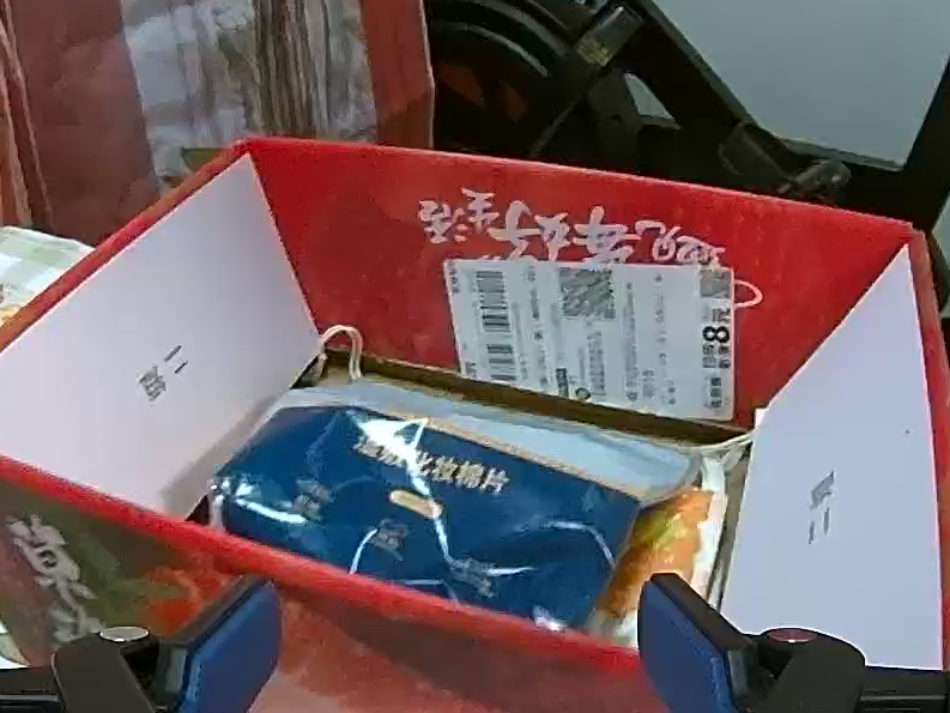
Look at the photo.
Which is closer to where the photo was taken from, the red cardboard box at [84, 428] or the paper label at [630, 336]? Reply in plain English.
Weighing the red cardboard box at [84, 428] against the paper label at [630, 336] for camera distance, the nearer is the red cardboard box.
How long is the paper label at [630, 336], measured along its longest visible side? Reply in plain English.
The actual length of the paper label at [630, 336] is close to 13.1 centimetres.
